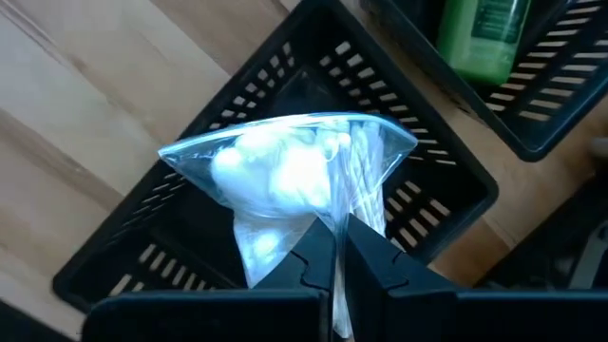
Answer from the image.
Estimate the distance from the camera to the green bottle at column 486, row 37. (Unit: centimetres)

Along the camera's viewing axis, the green bottle at column 486, row 37 is 13.9 centimeters out.

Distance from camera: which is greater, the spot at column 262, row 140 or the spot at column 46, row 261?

When the spot at column 262, row 140 and the spot at column 46, row 261 are compared by camera distance, the farther is the spot at column 46, row 261.

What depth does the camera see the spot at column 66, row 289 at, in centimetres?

Measured from the camera, the spot at column 66, row 289 is 11.9 centimeters away.

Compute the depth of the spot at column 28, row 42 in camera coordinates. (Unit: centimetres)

The range from the camera to the spot at column 28, row 42 is 14.0 centimeters.

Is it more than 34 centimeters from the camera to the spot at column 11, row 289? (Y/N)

N.

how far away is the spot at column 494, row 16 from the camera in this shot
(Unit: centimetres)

Seen from the camera, the spot at column 494, row 16 lies at a depth of 13.7 centimeters.

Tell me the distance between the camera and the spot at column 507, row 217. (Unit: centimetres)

The spot at column 507, row 217 lies at roughly 19.8 centimeters from the camera.

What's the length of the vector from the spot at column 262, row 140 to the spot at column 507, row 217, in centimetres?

As the crow flies, the spot at column 262, row 140 to the spot at column 507, row 217 is 17.5 centimeters.

